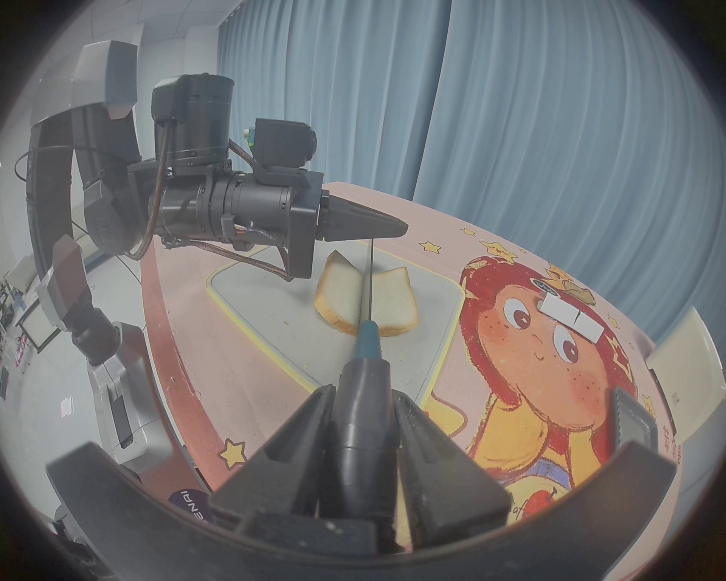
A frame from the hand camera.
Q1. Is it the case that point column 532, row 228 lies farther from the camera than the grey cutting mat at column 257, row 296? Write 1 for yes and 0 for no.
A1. 1

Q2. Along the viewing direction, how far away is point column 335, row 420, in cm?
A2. 6.5 cm.

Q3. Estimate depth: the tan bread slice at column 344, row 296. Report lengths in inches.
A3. 6.7 in.

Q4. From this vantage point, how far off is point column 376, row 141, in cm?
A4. 90.2 cm.

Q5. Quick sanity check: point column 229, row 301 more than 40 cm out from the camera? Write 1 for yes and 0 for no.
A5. 0

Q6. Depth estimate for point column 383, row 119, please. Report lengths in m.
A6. 0.804 m.

